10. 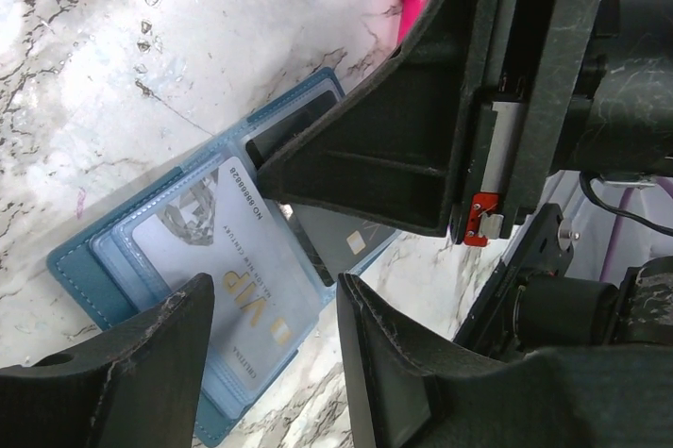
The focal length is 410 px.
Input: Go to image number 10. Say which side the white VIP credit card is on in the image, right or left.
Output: Left
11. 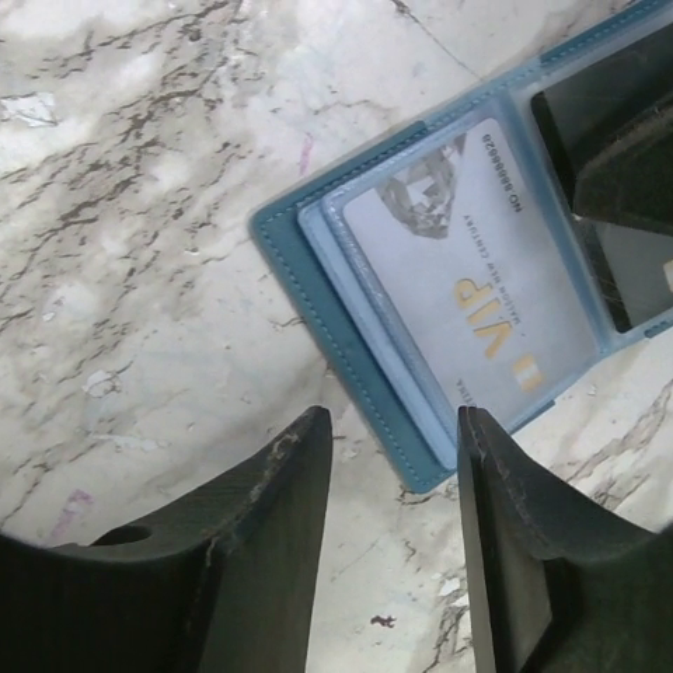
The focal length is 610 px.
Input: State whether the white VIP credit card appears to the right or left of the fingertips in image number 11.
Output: Right
